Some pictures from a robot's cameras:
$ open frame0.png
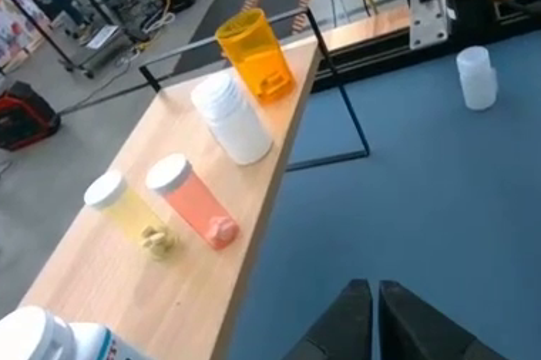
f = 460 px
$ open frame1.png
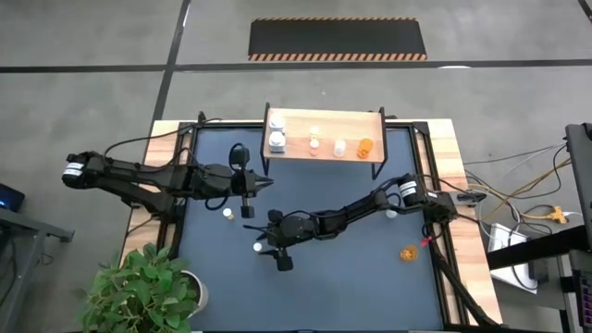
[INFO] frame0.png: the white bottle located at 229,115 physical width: 3.5 centimeters
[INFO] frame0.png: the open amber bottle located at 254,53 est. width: 4.1 centimeters
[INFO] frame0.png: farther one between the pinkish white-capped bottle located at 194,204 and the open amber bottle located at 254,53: the open amber bottle
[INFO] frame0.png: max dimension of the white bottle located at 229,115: 6.7 centimeters
